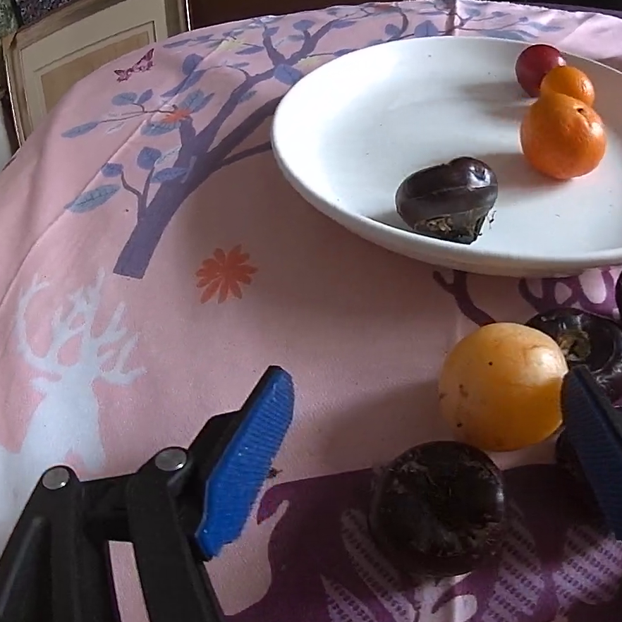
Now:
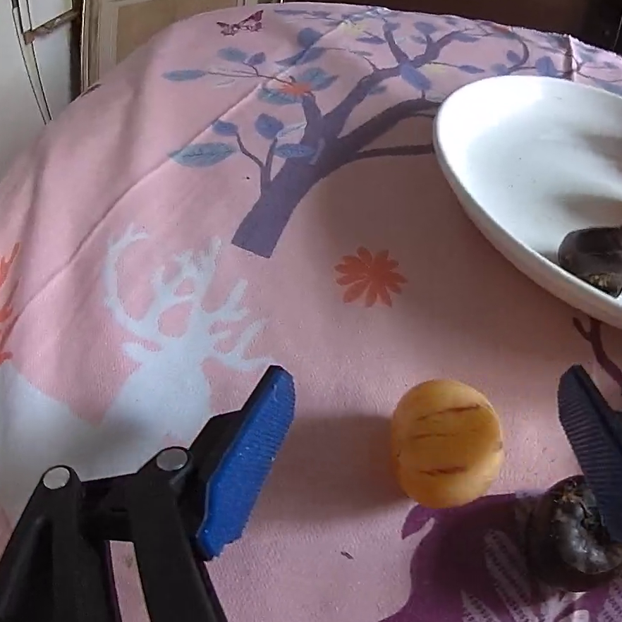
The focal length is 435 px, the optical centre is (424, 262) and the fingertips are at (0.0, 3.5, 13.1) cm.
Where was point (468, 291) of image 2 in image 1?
[315, 267]
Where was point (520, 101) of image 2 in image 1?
[382, 69]
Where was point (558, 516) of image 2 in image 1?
[394, 487]
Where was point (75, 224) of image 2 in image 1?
out of view
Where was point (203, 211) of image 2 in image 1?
[91, 249]
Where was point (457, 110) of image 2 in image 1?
[302, 94]
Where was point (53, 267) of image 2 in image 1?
out of view
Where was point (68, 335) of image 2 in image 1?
out of view
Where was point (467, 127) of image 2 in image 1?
[318, 108]
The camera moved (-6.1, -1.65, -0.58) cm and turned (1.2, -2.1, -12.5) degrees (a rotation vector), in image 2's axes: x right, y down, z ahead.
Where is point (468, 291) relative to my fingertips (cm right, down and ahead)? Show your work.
Same point in image 1: (315, 267)
Lens distortion: small
Without the rotation = (315, 267) rotated by (-1.2, 2.1, 12.5) degrees = (332, 254)
Parallax in x = 332 - 468 = -136 px
Pixels from centre = 332 - 424 = -92 px
Depth = (focal length · move right - pixels from centre · move ahead) / parallax = (435 · (-6.1) - (-92) · (-0.58)) / (-136) = (-2653.5 - 53.36) / (-136) = -2706.86 / (-136) = 19.9 cm
Right of the camera = (x - centre x) · depth / focal length = (468 - 424) · 19.9 / 435 = 2.0 cm
Down from the camera = (y - centre y) · depth / focal length = (291 - 262) · 19.9 / 435 = 1.3 cm
Offset = (right, down, depth) - fingertips = (2.0, 1.3, 19.9) - (0.0, 3.5, 13.1) = (2.0, -2.2, 6.8) cm
Is that point where the fingertips would close? no
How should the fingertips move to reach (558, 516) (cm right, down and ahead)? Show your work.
Same point in image 1: (394, 487)
Lens distortion: too large to triangulate
Depth ≈ 11.4 cm
Right of the camera ≈ 4.2 cm
Down from the camera ≈ 7.9 cm
Offset = (right, down, depth) - fingertips = (4.2, 7.9, 11.4) - (0.0, 3.5, 13.1) = (4.2, 4.4, -1.7) cm
Is that point where the fingertips would close? no
